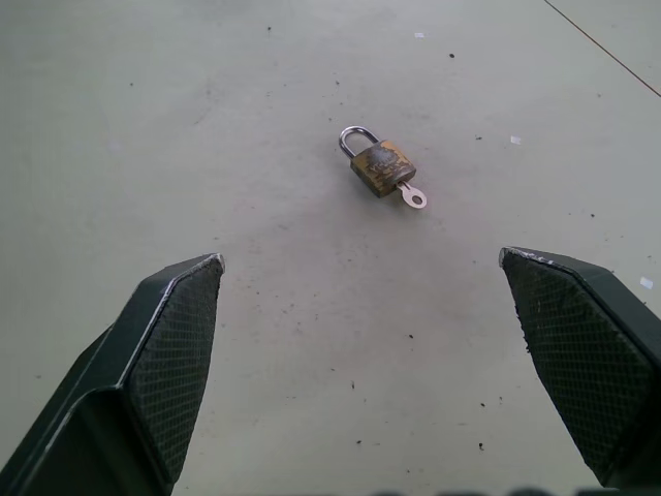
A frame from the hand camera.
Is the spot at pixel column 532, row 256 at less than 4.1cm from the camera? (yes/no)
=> No
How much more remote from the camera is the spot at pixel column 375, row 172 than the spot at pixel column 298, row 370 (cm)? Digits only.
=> 3.8
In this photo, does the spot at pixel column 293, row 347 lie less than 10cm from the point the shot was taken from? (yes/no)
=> No
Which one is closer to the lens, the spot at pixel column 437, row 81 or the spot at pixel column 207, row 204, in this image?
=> spot at pixel column 207, row 204
